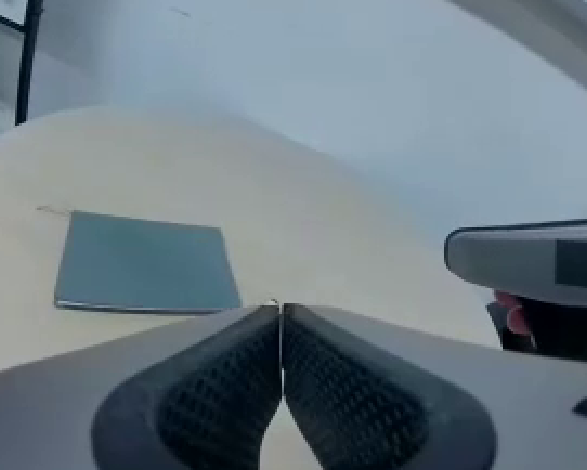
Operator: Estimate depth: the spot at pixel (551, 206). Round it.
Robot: It's 40 inches away.
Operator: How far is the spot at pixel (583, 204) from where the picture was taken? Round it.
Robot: Close to 39 inches.
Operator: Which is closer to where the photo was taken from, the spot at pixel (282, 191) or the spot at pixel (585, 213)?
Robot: That would be the spot at pixel (282, 191).
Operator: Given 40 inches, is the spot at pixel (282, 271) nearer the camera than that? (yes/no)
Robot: Yes.
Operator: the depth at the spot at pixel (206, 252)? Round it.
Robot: Its depth is about 19 inches.
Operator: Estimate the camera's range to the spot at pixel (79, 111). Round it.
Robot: Roughly 24 inches from the viewpoint.
